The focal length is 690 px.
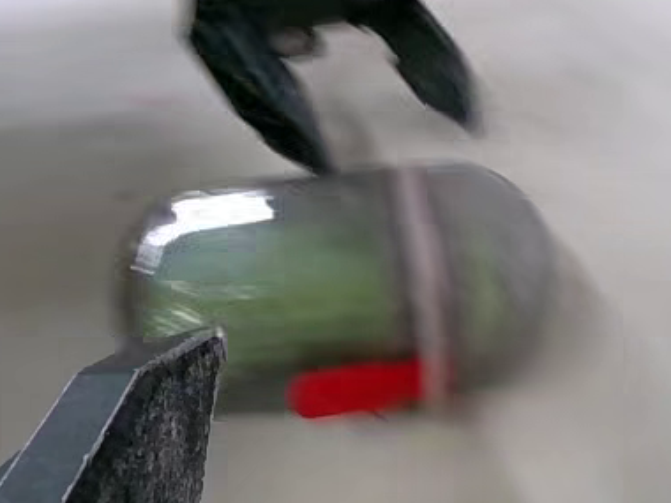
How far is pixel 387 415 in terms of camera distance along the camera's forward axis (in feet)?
0.594

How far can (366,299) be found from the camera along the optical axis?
0.571 feet

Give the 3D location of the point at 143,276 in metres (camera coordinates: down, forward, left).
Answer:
(0.007, 0.184, 0.049)

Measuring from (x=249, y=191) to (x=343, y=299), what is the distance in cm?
4.3

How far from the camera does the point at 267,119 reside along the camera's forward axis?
25.3cm

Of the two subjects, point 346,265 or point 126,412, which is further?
point 346,265

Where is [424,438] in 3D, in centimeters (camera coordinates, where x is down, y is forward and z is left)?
(4.9, 17.5, -2.3)

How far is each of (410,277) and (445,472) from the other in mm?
50

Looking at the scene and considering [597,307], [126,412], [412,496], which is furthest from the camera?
[597,307]

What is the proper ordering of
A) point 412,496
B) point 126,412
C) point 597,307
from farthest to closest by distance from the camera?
point 597,307 → point 412,496 → point 126,412

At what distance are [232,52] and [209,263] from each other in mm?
104

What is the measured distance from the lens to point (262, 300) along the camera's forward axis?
0.572ft

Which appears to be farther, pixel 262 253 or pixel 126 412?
pixel 262 253

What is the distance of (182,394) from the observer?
0.087m

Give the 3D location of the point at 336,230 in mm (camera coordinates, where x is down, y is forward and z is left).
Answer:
(-5, 182, 0)

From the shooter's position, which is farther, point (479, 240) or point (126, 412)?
point (479, 240)

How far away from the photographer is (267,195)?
0.632ft

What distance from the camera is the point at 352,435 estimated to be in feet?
0.577

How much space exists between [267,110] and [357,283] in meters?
0.097

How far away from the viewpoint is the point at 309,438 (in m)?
0.175

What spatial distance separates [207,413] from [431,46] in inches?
9.18

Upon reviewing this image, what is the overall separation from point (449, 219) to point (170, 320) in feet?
0.252

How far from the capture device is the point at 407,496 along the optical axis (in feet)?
0.528
